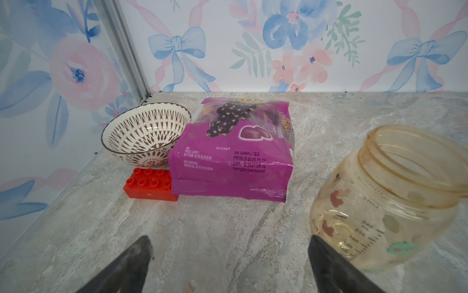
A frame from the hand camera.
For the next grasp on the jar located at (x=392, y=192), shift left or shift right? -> Right
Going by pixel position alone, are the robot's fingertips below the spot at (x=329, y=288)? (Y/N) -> N
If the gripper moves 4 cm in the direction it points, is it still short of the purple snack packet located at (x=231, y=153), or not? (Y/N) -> Y
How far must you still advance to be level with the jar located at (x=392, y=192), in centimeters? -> About 1.5 cm
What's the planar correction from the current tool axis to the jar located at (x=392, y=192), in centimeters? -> Right 9.8 cm; up 2.1 cm
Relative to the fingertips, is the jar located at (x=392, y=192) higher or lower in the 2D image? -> Higher
